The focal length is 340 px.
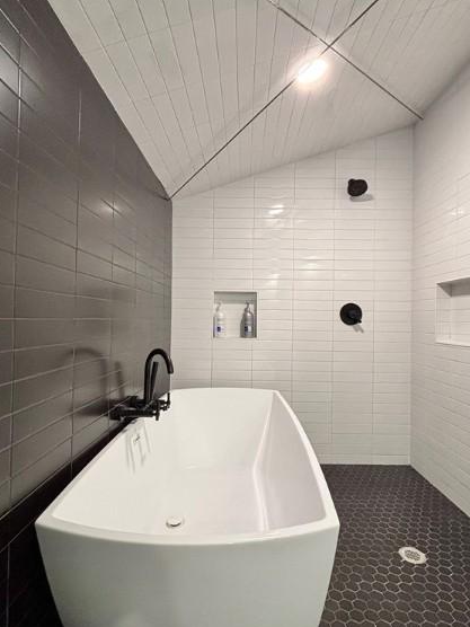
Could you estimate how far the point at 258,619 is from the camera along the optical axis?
31.7 inches

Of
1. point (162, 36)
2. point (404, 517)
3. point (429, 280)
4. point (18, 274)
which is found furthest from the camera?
point (429, 280)

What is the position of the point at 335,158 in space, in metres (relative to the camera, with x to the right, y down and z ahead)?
(0.88, -1.35, 2.95)

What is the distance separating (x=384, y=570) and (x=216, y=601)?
1218mm

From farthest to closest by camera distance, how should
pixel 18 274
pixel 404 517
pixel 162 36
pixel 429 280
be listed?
pixel 429 280 → pixel 404 517 → pixel 162 36 → pixel 18 274

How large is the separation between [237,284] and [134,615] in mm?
2404

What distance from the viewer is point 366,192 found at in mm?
2910

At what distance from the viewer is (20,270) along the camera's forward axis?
920mm

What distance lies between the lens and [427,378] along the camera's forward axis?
101 inches

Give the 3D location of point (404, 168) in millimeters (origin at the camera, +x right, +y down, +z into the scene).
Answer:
(1457, -1244, 2890)

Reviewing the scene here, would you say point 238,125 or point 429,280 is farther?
point 429,280

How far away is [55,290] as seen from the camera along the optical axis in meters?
1.11

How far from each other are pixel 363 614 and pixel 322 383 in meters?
1.68

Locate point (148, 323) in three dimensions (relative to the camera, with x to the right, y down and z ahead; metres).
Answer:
(-0.58, 0.07, 2.31)

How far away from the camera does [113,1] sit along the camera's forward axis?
1.12m

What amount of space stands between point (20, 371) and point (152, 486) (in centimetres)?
115

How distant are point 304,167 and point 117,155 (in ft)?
5.96

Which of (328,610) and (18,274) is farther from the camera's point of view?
(328,610)

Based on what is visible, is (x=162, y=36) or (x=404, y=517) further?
(x=404, y=517)

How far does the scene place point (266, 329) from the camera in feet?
9.73

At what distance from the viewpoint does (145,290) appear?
224cm

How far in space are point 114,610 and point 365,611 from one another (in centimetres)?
109

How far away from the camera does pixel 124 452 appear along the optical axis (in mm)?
1560
